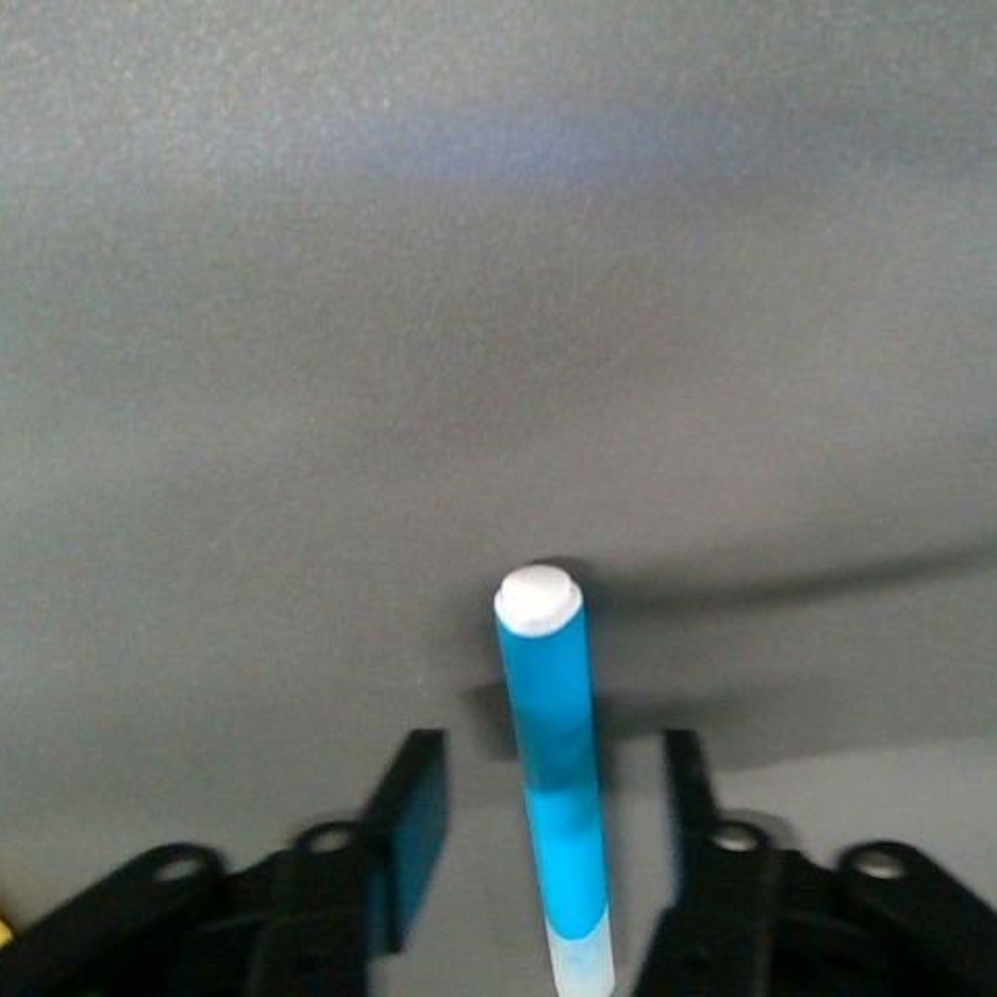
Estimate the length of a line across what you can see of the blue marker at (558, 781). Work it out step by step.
Physical size ≈ 1.4 cm
Edges: (525, 785), (599, 777)
Size in pixels = √((599 - 525)² + (785 - 777)²) = 74 px
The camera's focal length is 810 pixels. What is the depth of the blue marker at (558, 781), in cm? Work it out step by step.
Distance = focal length · physical size / size in pixels = 810 · 1.4 / 74 = 15.3 cm
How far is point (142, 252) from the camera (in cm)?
11.1
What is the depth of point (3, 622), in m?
0.150
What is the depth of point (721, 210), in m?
0.103
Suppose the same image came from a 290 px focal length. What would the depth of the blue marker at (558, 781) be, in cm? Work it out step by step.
Distance = focal length · physical size / size in pixels = 290 · 1.4 / 74 = 5.5 cm
